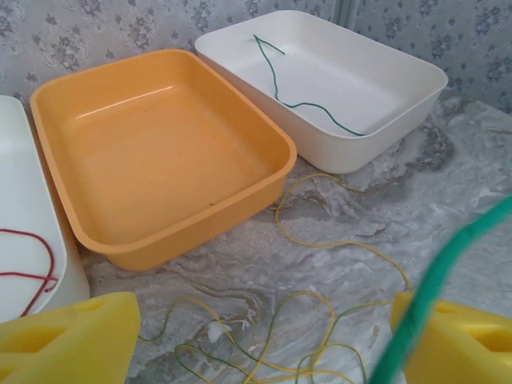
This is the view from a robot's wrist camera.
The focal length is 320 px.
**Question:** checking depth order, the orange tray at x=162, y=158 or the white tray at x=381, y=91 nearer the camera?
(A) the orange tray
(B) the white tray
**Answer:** (A)

